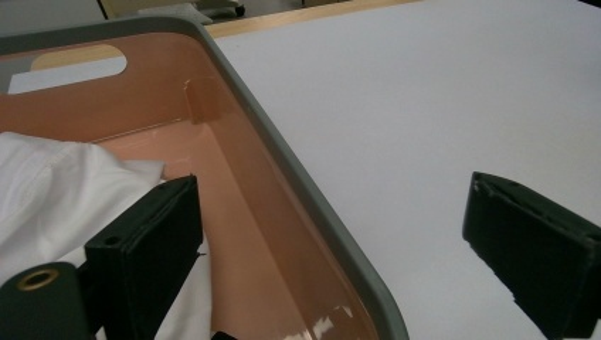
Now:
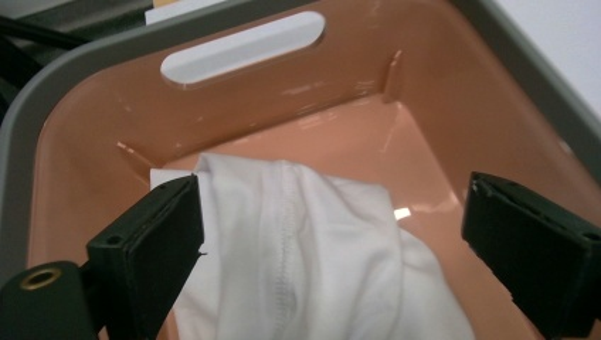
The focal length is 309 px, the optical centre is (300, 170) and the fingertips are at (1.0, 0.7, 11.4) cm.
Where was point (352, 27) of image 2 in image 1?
[147, 61]
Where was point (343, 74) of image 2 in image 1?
[153, 98]
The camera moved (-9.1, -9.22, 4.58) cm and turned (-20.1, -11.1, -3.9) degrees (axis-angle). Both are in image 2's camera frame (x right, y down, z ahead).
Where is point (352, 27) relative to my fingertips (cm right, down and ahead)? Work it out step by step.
Match in image 1: (147, 61)
Lens distortion: small
Without the rotation = (147, 61) rotated by (20.1, 11.1, 3.9) degrees = (205, -79)
Shift in x = 205 - 352 = -147 px
Pixels from centre = 205 - 300 = -95 px
Depth = (focal length * move right - pixels from centre * move ahead) / shift = (309 * (-9.1) - (-95) * 4.58) / (-147) = (-2811.9 - (-435.1)) / (-147) = -2376.8 / (-147) = 16.2 cm
Right of the camera = (x - centre x) * depth / focal length = (352 - 300) * 16.2 / 309 = 2.7 cm
Down from the camera = (y - centre y) * depth / focal length = (27 - 170) * 16.2 / 309 = -7.5 cm
Offset = (right, down, depth) - fingertips = (2.7, -7.5, 16.2) - (1.0, 0.7, 11.4) = (1.7, -8.2, 4.8) cm
Between the fingers? no
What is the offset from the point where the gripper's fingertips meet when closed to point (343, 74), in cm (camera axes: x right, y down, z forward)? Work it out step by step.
Match in image 1: (153, 98)
Lens distortion: small
Without the rotation = (153, 98) rotated by (20.1, 11.1, 3.9) degrees = (214, -31)
Shift in x = 214 - 343 = -129 px
Pixels from centre = 214 - 300 = -86 px
Depth = (focal length * move right - pixels from centre * move ahead) / shift = (309 * (-9.1) - (-86) * 4.58) / (-129) = (-2811.9 - (-393.88)) / (-129) = -2418.02 / (-129) = 18.7 cm
Right of the camera = (x - centre x) * depth / focal length = (343 - 300) * 18.7 / 309 = 2.6 cm
Down from the camera = (y - centre y) * depth / focal length = (74 - 170) * 18.7 / 309 = -5.8 cm
Offset = (right, down, depth) - fingertips = (2.6, -5.8, 18.7) - (1.0, 0.7, 11.4) = (1.6, -6.5, 7.3) cm
Between the fingers? no
